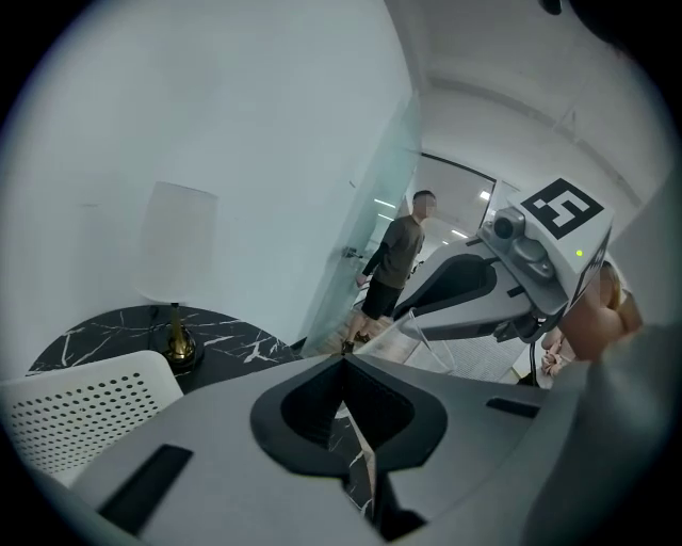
Straight-line distance, pixel (401, 367) to pixel (411, 171)?
[A] 4279mm
[B] 19813mm
[C] 9208mm
[D] 1988mm
Answer: D
Say how far pixel (288, 271) is from pixel (323, 274).
[A] 1142mm
[B] 175mm
[C] 611mm
[D] 327mm
Answer: D
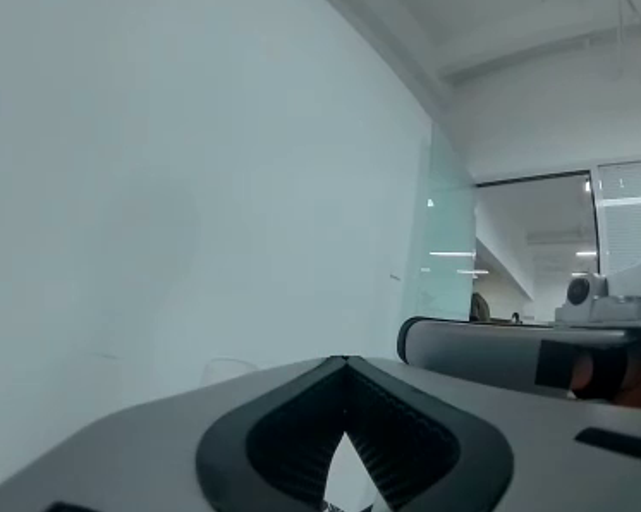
Straight-line distance, pixel (275, 26) to pixel (540, 50)?
[A] 10592mm
[B] 2272mm
[C] 3795mm
[D] 6340mm
Answer: B
Say how far pixel (146, 179) is from pixel (506, 220).
[A] 6753mm
[B] 3711mm
Answer: B
